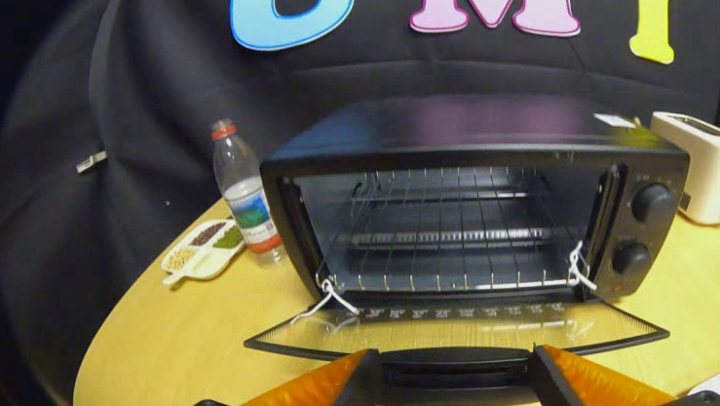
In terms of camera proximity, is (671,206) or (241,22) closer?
(671,206)

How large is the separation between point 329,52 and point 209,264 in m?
0.518

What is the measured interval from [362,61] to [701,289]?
2.410ft

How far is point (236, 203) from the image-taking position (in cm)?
37.2

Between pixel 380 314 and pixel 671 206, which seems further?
pixel 380 314

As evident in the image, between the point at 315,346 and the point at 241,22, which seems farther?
the point at 241,22

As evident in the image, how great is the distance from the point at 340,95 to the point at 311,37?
17.1 centimetres

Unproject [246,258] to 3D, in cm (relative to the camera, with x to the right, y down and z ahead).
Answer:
(-19.0, 9.7, 48.2)

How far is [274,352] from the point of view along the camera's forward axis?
292mm

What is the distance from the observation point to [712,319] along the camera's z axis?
0.138m

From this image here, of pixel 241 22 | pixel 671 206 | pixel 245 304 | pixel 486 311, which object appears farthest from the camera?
pixel 241 22

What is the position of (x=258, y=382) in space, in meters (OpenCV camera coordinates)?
(-0.122, 0.199, 0.257)

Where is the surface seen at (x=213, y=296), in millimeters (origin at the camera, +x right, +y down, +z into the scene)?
(-227, 147, 406)

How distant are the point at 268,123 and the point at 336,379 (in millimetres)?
702

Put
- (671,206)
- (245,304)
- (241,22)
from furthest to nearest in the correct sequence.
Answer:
(241,22) → (245,304) → (671,206)

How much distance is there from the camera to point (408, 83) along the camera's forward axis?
61.2 centimetres

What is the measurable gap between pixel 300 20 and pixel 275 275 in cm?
58.0

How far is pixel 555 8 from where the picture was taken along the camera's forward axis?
445mm

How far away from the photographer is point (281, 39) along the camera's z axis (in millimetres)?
596

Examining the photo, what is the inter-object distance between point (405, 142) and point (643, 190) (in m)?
0.182

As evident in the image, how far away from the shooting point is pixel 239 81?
2.175 ft

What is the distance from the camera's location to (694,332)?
0.143 metres

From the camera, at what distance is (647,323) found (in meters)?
0.185
